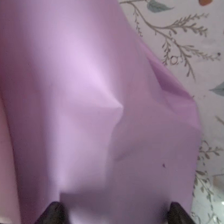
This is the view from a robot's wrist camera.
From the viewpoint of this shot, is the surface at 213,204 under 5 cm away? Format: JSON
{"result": false}
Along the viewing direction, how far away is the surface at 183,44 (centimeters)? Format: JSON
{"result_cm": 11.7}
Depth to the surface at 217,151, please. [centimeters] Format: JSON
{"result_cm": 10.5}
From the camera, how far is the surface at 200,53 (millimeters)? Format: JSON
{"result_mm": 109}
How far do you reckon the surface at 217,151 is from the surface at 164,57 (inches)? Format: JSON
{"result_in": 2.6}
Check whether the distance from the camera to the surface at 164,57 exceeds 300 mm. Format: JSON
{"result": false}
